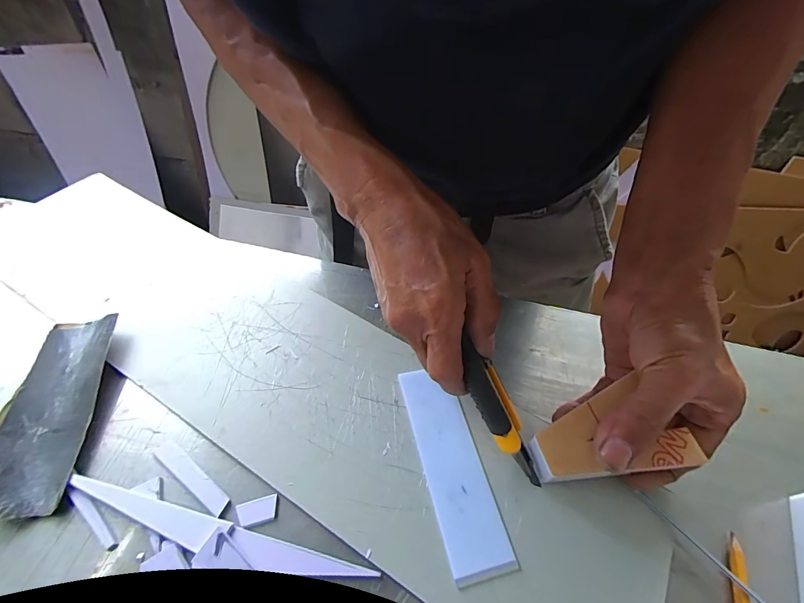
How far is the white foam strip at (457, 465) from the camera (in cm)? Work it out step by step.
Endpoints: (417, 370), (486, 580)
True span ≈ 14.9 cm
Apparent span = √((486 − 417)² + (580 − 370)²) = 221 px
Focal length ≈ 400 px
Depth = focal length × true span ÷ apparent span = 400 × 14.9 ÷ 221 = 27.0 cm
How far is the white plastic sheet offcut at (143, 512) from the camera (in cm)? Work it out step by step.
Endpoints: (71, 477), (228, 530)
True span ≈ 9.8 cm
Apparent span = √((228 − 71)² + (530 − 477)²) = 166 px
Depth = focal length × true span ÷ apparent span = 400 × 9.8 ÷ 166 = 23.6 cm
